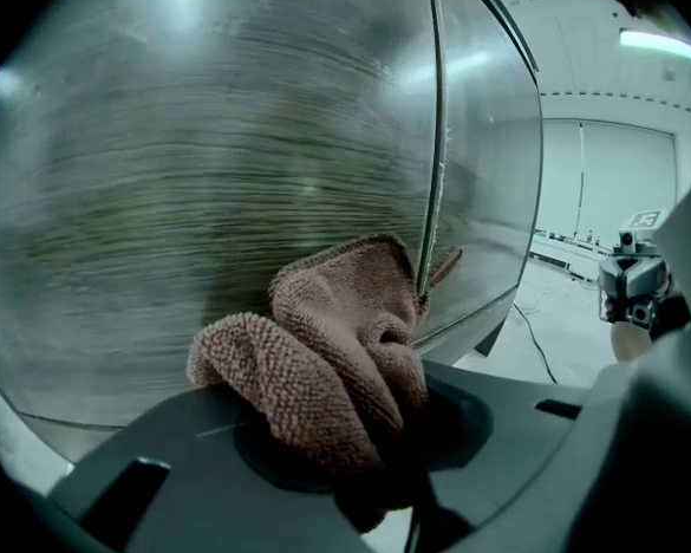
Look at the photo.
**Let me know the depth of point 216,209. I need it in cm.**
6.3

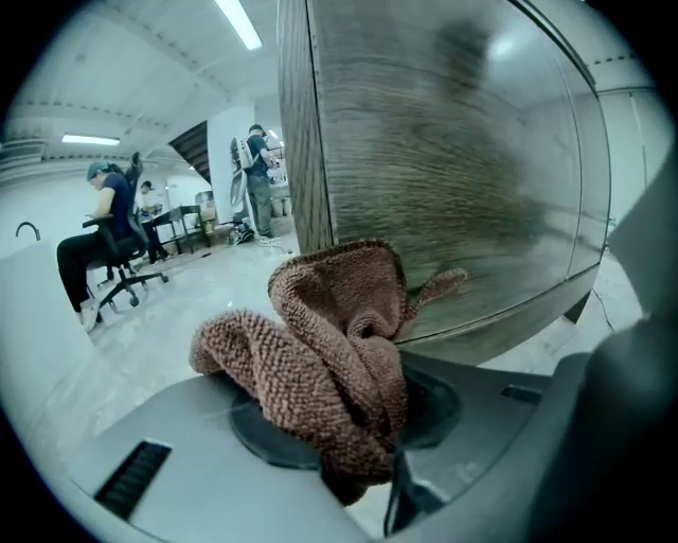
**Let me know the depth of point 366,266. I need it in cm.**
11.6

